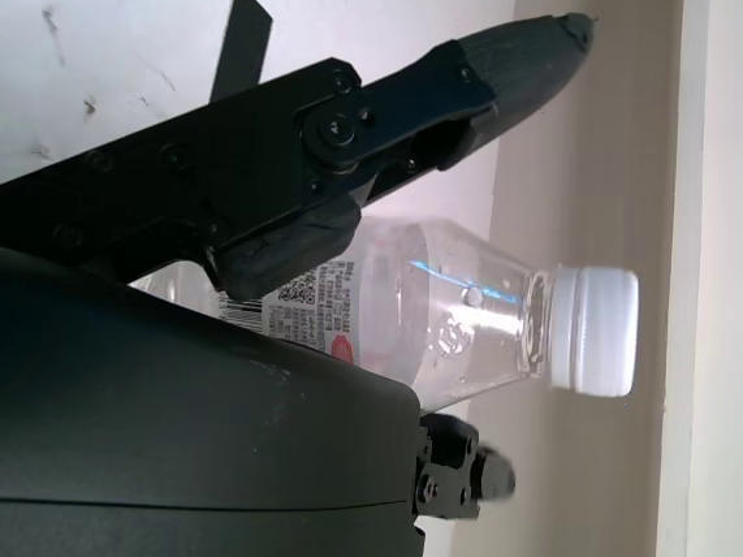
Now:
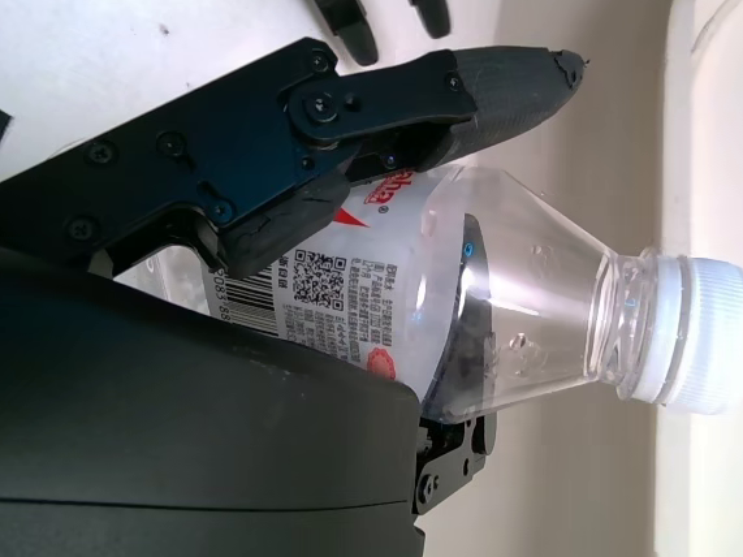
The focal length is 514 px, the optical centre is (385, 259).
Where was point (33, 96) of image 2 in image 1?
[282, 15]
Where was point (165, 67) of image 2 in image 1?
out of view
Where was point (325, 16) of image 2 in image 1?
out of view
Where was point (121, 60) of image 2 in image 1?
out of view
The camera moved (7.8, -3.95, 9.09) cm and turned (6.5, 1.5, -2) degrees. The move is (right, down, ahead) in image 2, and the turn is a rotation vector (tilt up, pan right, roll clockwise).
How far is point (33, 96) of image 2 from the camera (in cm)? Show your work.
Match in image 1: (282, 15)
Lens distortion: small
Without the rotation = (282, 15) rotated by (-6.5, -1.5, 2) degrees = (280, 79)
Parallax in x = 280 - 33 = 247 px
Pixels from centre = 280 - 385 = -105 px
Depth = (focal length * move right - pixels from centre * move ahead) / parallax = (514 * 7.8 - (-105) * 9.09) / 247 = (4009.2 - (-954.45)) / 247 = 4963.65 / 247 = 20.1 cm
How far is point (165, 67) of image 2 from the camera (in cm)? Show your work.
Match in image 1: out of view, so can't triangulate
Depth by eye ~ 25.3 cm
